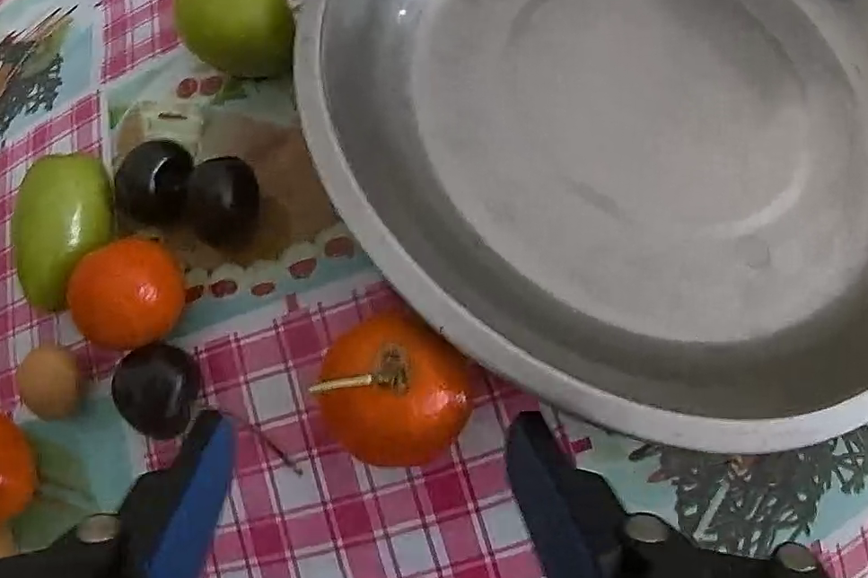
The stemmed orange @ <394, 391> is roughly 3.6 cm across.
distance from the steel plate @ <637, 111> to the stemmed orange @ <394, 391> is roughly 11.8 cm
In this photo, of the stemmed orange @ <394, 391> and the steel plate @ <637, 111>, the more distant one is the steel plate.
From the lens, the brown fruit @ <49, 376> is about 15.3 cm away.
